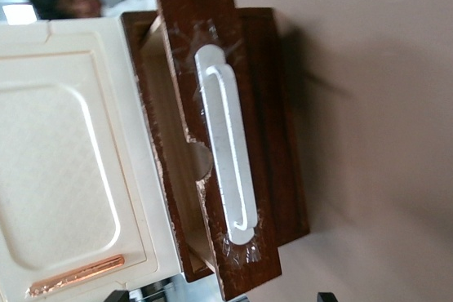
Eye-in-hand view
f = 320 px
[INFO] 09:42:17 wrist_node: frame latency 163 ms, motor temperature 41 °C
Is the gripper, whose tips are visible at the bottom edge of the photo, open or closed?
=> It is open.
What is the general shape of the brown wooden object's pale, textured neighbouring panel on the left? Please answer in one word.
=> Rectangular
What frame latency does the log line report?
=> The log line reports a frame latency of 163 ms.
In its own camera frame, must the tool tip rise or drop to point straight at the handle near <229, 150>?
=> Move up in the image.
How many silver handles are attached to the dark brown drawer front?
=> There is one silver handle on the drawer front.
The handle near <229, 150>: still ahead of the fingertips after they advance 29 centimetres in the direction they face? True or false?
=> false
